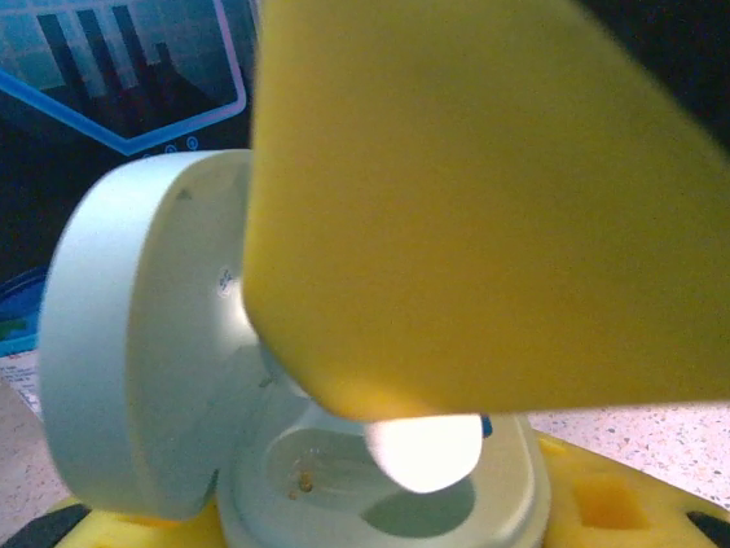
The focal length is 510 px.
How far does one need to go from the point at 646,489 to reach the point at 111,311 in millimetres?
64

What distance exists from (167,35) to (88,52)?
11.1 cm

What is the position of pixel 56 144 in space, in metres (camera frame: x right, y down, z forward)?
(-0.329, -0.138, 0.539)

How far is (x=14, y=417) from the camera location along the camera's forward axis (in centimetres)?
42.5

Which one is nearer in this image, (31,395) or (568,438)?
(568,438)

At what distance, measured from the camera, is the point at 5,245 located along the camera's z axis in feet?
1.673

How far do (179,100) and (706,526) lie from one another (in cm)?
71.4

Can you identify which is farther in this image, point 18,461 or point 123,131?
point 123,131

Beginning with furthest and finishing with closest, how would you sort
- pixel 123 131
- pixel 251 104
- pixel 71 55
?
pixel 251 104
pixel 123 131
pixel 71 55

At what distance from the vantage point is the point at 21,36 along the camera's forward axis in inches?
19.70

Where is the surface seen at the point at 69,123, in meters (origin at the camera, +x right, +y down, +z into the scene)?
(-0.320, -0.163, 0.548)

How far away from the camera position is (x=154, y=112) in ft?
2.073

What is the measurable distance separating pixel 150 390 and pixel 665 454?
0.328m

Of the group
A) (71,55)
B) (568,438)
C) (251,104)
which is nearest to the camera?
(568,438)

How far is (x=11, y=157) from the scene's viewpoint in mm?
505

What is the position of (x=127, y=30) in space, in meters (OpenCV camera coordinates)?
(-0.277, -0.285, 0.589)

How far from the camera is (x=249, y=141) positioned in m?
0.771

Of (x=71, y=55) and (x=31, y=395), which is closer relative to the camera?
(x=31, y=395)

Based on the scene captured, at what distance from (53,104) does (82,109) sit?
1.19 inches

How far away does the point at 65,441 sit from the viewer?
42 millimetres

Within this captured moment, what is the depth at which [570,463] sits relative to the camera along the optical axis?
69 millimetres

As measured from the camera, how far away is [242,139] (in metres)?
0.760
